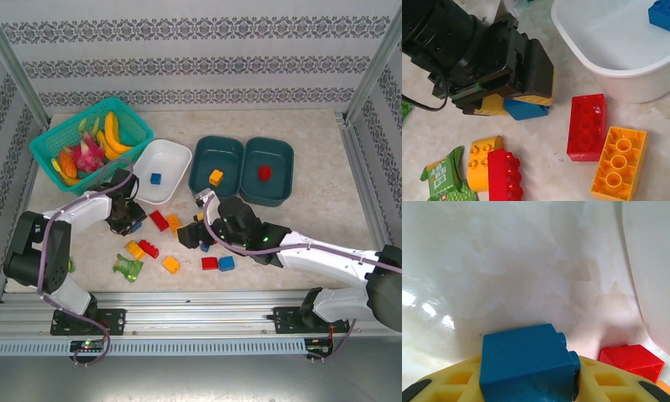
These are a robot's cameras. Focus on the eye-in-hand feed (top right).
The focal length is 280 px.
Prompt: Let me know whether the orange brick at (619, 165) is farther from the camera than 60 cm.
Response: No

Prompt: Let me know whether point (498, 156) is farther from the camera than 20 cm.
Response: Yes

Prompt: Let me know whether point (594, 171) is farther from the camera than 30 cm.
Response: No

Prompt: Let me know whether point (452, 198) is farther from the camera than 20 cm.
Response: Yes

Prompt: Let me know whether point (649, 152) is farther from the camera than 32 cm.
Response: No

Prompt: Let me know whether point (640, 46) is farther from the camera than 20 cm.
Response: Yes

